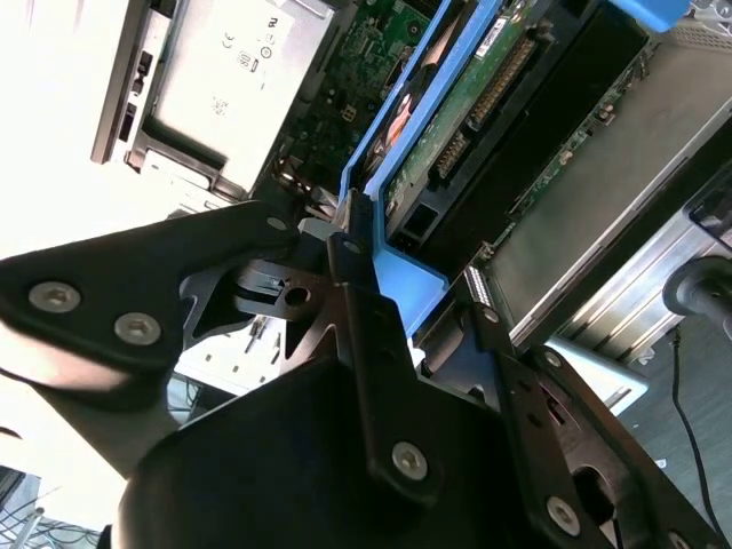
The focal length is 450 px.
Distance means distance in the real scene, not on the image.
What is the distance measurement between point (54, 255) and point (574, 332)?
602 millimetres

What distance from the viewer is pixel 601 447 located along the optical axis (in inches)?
3.73

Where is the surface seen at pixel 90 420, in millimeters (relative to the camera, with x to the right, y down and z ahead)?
(-38, 21, 63)

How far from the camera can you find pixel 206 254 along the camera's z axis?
8.8 centimetres

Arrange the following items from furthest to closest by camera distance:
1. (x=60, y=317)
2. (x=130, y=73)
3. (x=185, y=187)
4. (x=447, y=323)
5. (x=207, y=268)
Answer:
(x=185, y=187) → (x=130, y=73) → (x=447, y=323) → (x=207, y=268) → (x=60, y=317)

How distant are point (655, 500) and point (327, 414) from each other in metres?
0.06

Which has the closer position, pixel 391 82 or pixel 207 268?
pixel 207 268

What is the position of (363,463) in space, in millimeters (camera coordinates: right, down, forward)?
(0, 27, 63)

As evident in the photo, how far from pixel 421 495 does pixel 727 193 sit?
553mm

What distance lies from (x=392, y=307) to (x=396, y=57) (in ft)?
1.19

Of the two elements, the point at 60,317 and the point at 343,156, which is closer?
the point at 60,317

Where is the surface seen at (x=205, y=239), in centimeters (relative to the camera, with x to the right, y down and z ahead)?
(-3.2, -0.7, 9.2)

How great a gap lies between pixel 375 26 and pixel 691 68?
0.25m

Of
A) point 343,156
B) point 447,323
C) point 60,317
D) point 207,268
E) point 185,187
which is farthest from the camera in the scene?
point 343,156

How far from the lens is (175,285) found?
78 mm

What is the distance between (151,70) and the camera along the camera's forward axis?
27.0 centimetres

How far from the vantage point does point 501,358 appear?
102 millimetres

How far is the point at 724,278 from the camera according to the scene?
51.7 cm

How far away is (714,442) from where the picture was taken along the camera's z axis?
1941mm

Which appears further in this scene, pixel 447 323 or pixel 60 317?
pixel 447 323

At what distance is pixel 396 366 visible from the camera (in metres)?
0.08

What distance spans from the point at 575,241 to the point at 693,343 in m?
1.70

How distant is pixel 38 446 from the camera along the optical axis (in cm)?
6.6
